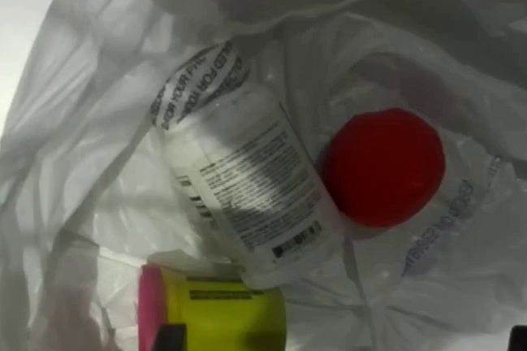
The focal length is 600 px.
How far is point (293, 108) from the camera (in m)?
0.225
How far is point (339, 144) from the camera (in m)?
0.215
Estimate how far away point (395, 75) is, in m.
0.228
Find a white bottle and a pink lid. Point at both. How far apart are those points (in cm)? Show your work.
White bottle: pixel (235, 155), depth ~ 18.9 cm
Pink lid: pixel (153, 307), depth ~ 21.8 cm
Difference across the image ~ 5.9 cm
Depth difference = 21.8 - 18.9 = 2.9 cm
Straight-line distance = sqrt(difference across the image**2 + depth difference**2) = sqrt(5.9**2 + 2.9**2) = 6.6 cm
